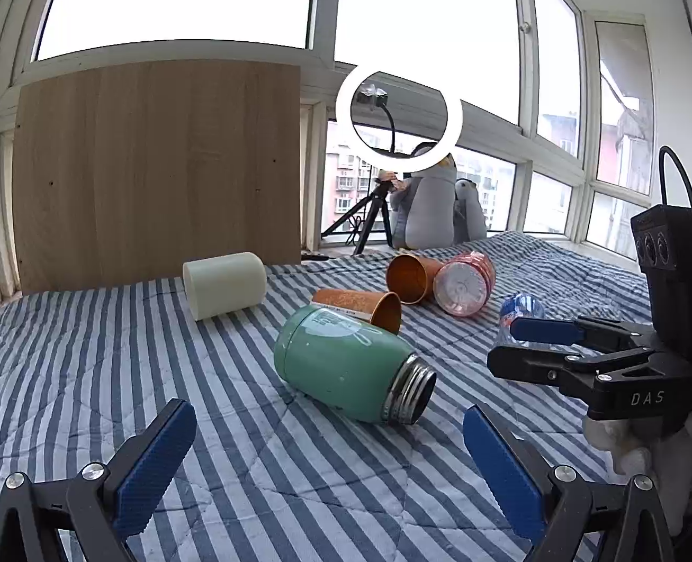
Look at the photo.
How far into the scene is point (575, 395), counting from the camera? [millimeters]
122

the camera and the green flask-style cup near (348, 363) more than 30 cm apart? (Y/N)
N

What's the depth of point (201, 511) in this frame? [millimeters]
150

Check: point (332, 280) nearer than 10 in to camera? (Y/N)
N

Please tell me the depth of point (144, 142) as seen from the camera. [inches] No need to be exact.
17

